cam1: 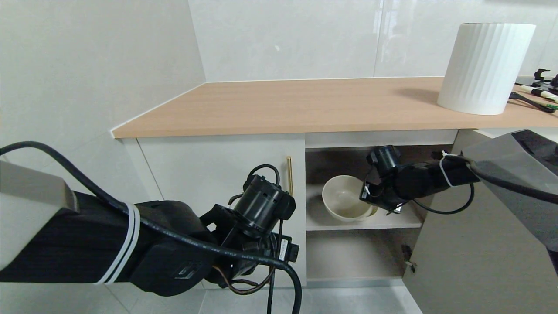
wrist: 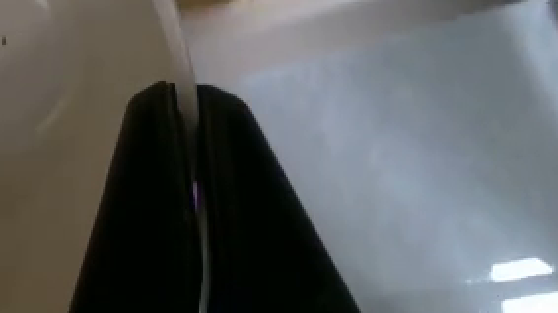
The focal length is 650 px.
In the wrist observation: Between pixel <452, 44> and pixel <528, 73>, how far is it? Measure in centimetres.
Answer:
Approximately 7.2 centimeters
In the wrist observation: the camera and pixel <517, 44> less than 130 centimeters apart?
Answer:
Yes
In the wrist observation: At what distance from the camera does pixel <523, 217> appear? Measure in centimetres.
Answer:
Approximately 66.9 centimeters
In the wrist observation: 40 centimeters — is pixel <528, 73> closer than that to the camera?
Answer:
No
